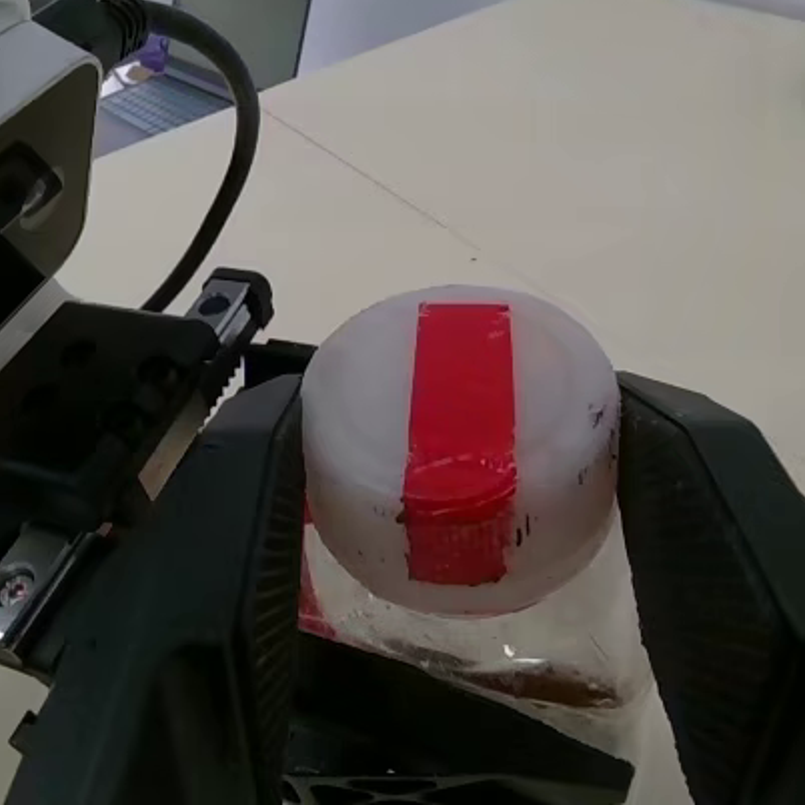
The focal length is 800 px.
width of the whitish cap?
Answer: 3.4 centimetres
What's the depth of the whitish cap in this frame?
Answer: 8.4 centimetres
